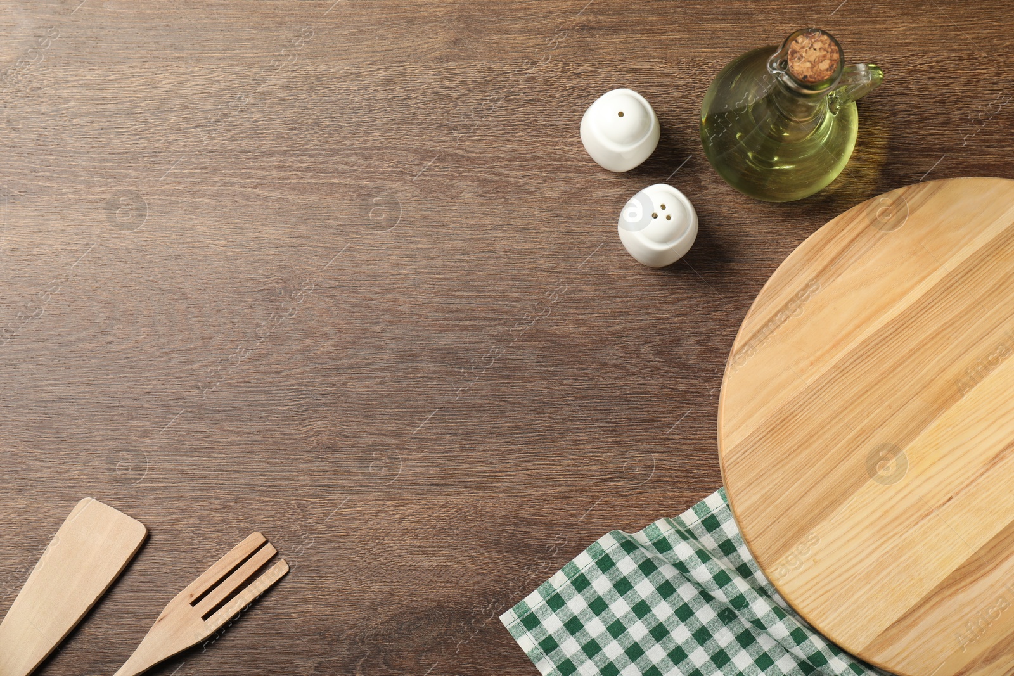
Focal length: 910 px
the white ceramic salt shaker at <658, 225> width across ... 5cm.
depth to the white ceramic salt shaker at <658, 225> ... 54cm.
